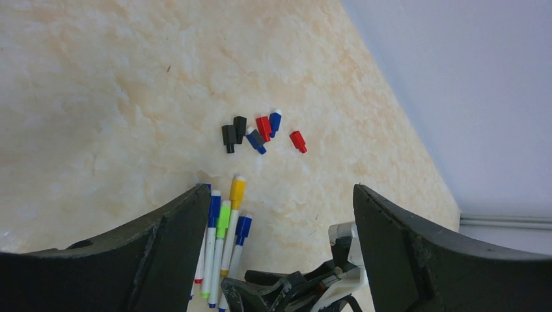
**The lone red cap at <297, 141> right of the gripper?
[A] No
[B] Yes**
B

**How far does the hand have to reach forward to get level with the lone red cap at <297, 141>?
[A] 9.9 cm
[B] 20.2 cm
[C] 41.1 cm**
B

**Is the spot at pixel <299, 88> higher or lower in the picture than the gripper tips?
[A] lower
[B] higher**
B

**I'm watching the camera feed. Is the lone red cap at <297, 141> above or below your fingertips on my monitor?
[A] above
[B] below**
A

